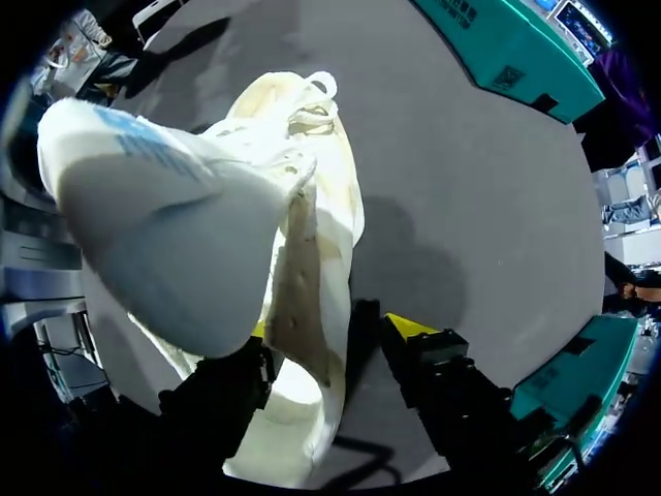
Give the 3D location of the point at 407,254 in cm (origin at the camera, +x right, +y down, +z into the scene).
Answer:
(6.1, 1.3, 17.2)

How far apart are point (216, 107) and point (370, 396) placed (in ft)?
1.088

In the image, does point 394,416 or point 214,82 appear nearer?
point 394,416

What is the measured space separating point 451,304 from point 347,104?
21.1 centimetres

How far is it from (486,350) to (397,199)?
183 mm

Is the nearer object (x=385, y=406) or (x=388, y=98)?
(x=385, y=406)

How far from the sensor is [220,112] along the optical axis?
18.5cm

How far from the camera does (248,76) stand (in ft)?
0.624

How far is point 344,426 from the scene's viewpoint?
0.155 metres

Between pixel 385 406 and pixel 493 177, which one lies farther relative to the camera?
pixel 493 177

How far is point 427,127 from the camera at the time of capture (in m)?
0.185

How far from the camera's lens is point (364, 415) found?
15.6 cm

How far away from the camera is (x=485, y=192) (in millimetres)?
179

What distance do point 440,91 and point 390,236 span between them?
0.619ft

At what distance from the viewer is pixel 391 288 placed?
16.9cm

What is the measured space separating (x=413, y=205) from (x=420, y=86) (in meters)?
0.150

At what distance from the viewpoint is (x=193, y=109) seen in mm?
186

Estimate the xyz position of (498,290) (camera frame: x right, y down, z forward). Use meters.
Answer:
(0.166, 0.052, 0.169)

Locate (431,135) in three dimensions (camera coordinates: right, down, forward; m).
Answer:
(0.097, -0.102, 0.184)

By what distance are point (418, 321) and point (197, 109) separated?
12.62 inches

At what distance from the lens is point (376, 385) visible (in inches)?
6.31
